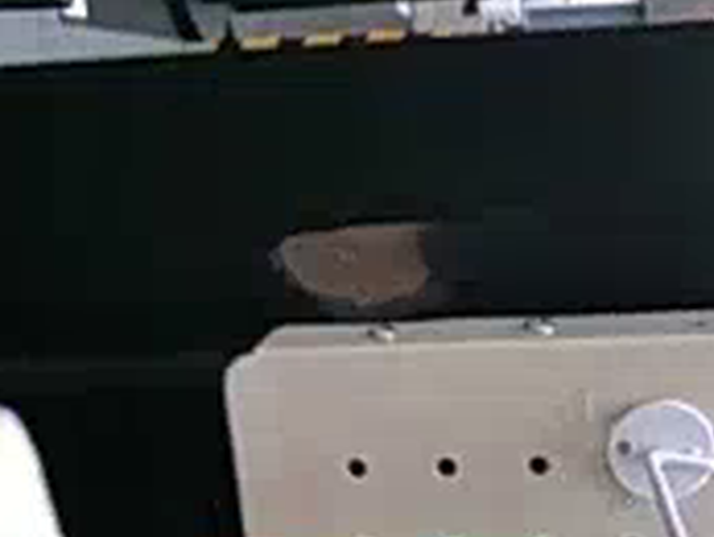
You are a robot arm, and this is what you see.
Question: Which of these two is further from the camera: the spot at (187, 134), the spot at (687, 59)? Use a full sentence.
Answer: Between the spot at (187, 134) and the spot at (687, 59), the one lying at greater depth is the spot at (187, 134).

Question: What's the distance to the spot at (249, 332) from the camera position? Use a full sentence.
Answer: The camera sees the spot at (249, 332) at a depth of 338 mm.

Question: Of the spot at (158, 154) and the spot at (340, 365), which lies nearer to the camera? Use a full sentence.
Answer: Of the spot at (158, 154) and the spot at (340, 365), the shallower in depth is the spot at (340, 365).

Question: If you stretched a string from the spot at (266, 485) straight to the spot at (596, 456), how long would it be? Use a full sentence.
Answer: Measured point to point, the spot at (266, 485) and the spot at (596, 456) are 107 mm apart.

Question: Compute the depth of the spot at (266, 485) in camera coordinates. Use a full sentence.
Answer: Relative to the camera, the spot at (266, 485) sits at a depth of 293 mm.

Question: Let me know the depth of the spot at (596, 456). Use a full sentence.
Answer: Seen from the camera, the spot at (596, 456) lies at a depth of 267 mm.

